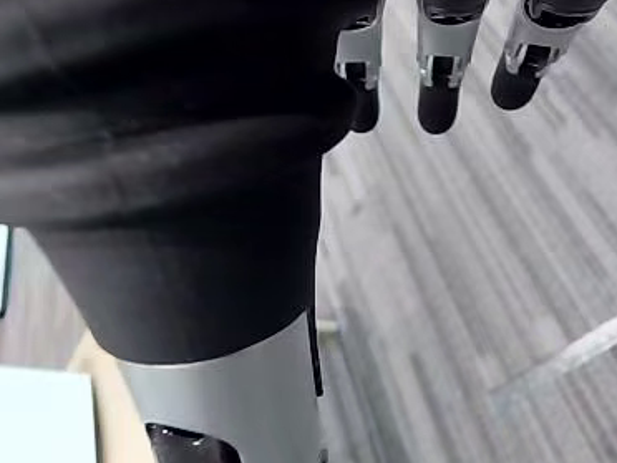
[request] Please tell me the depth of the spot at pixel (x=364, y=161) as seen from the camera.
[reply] 1108 mm.
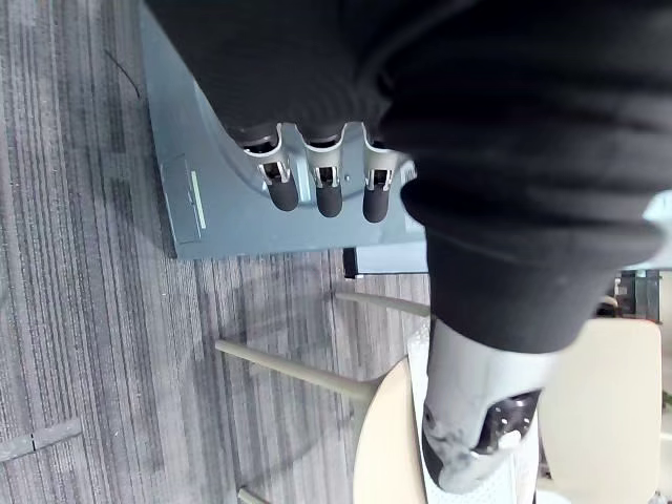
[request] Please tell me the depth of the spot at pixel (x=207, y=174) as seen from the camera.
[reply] 499 mm.
